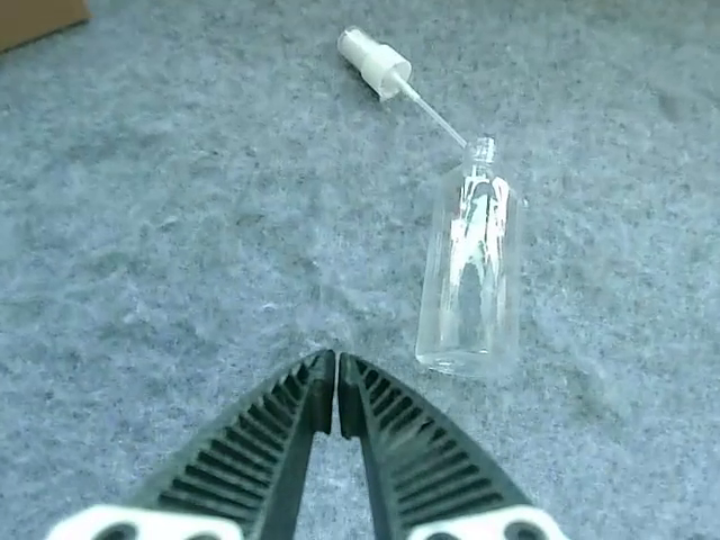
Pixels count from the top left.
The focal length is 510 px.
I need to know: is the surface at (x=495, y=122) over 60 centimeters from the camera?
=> no
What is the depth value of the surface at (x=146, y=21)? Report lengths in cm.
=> 29.5
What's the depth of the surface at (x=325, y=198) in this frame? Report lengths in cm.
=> 25.8
